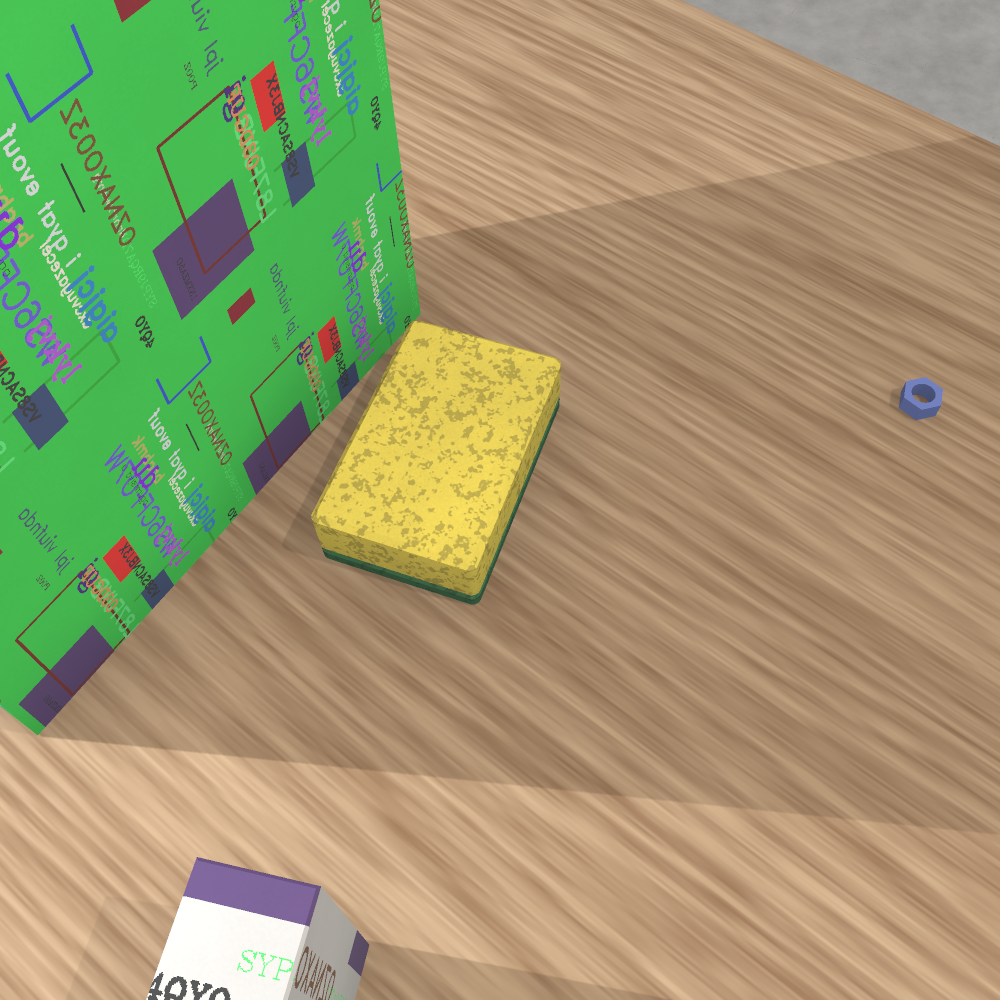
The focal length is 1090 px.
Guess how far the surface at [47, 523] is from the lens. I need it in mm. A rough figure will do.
291
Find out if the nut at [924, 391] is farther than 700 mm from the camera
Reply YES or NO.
NO
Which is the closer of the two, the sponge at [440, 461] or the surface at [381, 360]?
sponge at [440, 461]
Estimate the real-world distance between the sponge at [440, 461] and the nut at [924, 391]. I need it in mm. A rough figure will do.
178
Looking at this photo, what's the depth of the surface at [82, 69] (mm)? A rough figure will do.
229
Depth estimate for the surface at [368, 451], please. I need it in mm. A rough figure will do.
354
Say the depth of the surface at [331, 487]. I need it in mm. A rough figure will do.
348
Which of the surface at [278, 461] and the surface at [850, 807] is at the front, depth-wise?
surface at [850, 807]
